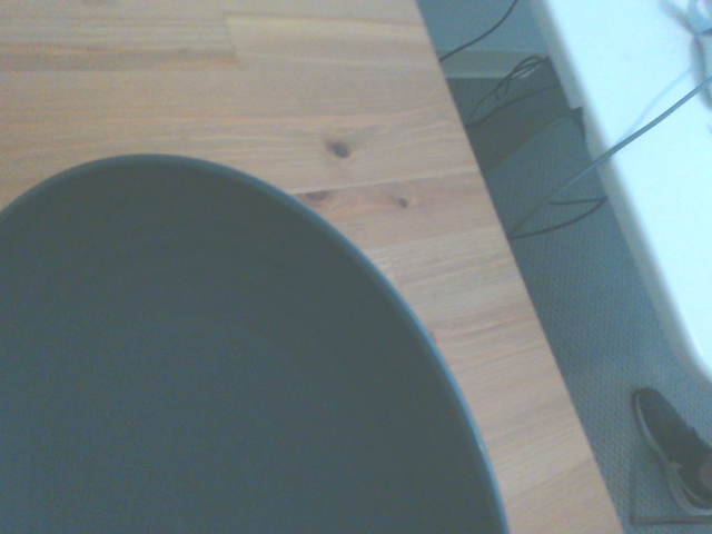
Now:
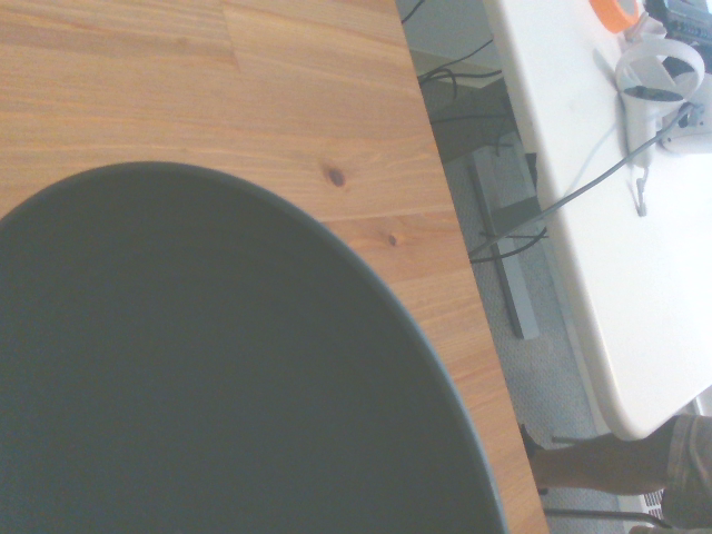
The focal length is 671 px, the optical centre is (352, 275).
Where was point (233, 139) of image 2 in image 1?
[232, 126]
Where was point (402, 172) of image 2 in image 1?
[415, 140]
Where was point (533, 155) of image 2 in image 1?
[579, 109]
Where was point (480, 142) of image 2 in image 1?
[552, 112]
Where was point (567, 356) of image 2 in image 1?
out of view
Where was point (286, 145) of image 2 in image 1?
[286, 126]
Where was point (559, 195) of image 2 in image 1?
[610, 143]
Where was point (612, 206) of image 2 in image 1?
[686, 152]
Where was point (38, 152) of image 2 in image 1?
[55, 151]
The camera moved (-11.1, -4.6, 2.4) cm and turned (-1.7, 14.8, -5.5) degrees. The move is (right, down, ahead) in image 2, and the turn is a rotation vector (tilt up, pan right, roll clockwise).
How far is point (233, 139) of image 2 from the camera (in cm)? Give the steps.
In image 1: (232, 126)
Lens distortion: small
Without the rotation = (232, 126) rotated by (1.7, -14.8, 5.5) degrees = (56, 71)
Parallax in x = 56 - 233 = -177 px
Pixels from centre = 56 - 352 = -296 px
Depth = (focal length * move right - pixels from centre * move ahead) / parallax = (671 * (-11.1) - (-296) * 2.4) / (-177) = (-7448.1 - (-710.4)) / (-177) = -6737.7 / (-177) = 38.1 cm
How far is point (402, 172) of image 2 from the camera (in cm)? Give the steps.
In image 1: (415, 140)
Lens distortion: small
Without the rotation = (415, 140) rotated by (1.7, -14.8, 5.5) degrees = (255, 116)
Parallax in x = 255 - 402 = -147 px
Pixels from centre = 255 - 352 = -97 px
Depth = (focal length * move right - pixels from centre * move ahead) / parallax = (671 * (-11.1) - (-97) * 2.4) / (-147) = (-7448.1 - (-232.8)) / (-147) = -7215.3 / (-147) = 49.1 cm
